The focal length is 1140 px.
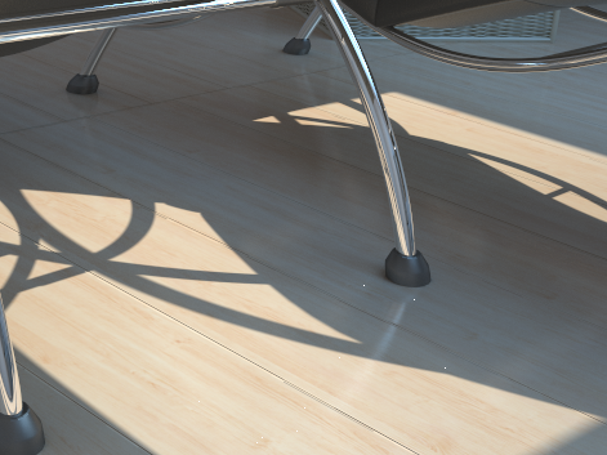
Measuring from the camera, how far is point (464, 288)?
6.07 feet

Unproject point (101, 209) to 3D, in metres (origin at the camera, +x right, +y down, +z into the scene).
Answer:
(-0.36, -0.03, 2.01)

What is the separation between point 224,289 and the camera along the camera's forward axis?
1759 mm

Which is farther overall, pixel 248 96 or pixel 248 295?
pixel 248 96

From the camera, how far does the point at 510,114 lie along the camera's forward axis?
2.82 meters

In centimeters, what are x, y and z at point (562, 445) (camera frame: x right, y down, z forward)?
(32, 27, 145)

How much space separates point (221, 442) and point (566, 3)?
110cm

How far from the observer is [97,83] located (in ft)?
8.73

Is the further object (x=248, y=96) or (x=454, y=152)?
(x=248, y=96)

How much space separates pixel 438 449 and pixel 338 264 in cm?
53

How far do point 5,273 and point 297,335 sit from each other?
46 cm

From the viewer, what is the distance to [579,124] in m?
2.79

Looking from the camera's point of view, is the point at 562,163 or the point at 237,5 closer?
the point at 237,5

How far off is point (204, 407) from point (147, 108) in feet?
4.19

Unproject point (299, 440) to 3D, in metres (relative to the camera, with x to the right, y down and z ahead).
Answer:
(-0.01, 0.26, 1.40)

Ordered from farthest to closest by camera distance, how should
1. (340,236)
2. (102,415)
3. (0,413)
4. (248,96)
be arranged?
(248,96) > (340,236) > (102,415) > (0,413)

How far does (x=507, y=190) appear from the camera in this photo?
7.57 feet

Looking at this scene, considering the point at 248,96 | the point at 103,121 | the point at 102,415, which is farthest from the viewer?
the point at 248,96

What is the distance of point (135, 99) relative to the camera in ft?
8.70

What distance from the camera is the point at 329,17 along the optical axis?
6.01ft

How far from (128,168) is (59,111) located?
39cm

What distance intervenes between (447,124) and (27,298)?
132cm

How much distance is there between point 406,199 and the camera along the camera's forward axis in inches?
72.1
